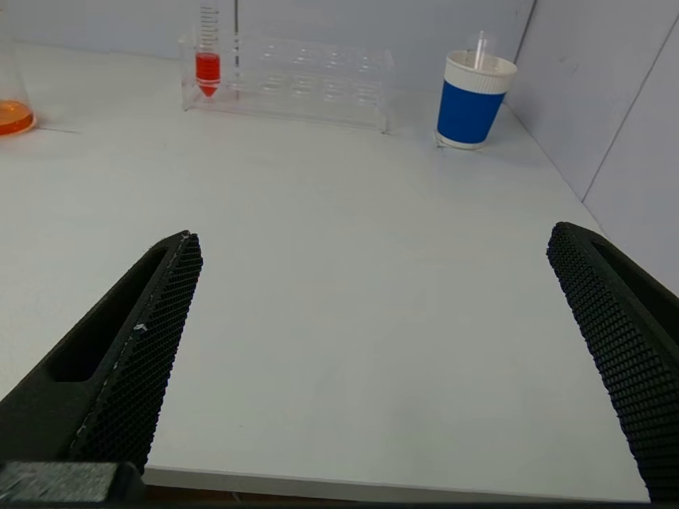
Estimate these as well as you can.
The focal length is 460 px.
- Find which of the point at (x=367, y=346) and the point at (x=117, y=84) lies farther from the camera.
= point at (x=117, y=84)
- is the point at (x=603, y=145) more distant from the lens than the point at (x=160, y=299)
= Yes
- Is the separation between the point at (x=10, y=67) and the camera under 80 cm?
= Yes
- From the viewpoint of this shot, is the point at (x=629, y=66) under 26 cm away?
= No
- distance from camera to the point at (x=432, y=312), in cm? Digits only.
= 30.8
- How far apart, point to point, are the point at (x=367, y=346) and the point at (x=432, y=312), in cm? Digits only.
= 5.7
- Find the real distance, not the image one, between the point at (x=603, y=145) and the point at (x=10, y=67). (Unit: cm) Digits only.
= 55.3
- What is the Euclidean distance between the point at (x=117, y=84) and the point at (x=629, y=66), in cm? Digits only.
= 55.5
